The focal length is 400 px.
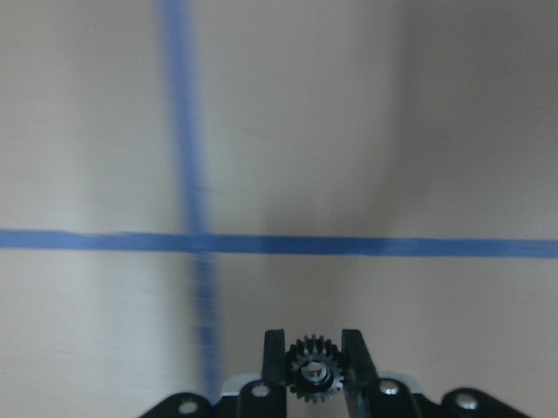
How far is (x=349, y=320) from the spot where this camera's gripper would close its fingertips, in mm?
73

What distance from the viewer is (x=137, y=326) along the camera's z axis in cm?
22.9

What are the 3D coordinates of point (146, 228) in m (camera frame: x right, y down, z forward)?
(-0.072, 0.011, 0.215)

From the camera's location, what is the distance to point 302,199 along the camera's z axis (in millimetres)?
212

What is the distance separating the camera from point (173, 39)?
0.192 m

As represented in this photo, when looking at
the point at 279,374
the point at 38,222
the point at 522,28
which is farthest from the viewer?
the point at 38,222

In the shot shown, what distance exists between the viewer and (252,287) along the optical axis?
0.733 feet

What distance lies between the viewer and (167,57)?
0.637 feet

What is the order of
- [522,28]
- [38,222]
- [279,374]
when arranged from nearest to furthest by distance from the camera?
[279,374], [522,28], [38,222]

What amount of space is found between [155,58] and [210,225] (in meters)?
0.087

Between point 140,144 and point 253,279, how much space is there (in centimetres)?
9.3

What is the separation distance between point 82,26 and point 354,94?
5.28 inches

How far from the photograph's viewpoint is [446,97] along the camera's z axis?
200mm

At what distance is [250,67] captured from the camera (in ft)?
0.642

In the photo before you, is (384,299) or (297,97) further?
(384,299)

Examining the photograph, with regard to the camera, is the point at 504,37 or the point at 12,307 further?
the point at 12,307

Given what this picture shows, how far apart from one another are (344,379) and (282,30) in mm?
155

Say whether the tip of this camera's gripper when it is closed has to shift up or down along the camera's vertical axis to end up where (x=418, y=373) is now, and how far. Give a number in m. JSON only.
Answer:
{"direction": "down", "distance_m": 0.039}

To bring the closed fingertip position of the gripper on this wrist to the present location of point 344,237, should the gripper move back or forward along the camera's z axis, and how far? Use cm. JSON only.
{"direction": "forward", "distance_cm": 5.6}

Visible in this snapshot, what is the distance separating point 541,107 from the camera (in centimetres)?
20.1

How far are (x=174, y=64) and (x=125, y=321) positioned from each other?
0.468 feet

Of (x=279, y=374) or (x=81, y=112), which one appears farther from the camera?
(x=81, y=112)

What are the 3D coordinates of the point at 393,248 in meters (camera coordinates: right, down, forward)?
(0.060, 0.022, 0.218)

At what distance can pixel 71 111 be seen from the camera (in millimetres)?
200

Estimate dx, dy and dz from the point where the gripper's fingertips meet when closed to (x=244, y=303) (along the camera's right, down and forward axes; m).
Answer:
(-0.033, -0.005, 0.065)

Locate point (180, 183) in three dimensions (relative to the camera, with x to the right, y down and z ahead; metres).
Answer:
(-0.053, -0.013, 0.209)

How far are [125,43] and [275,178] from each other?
0.097 meters
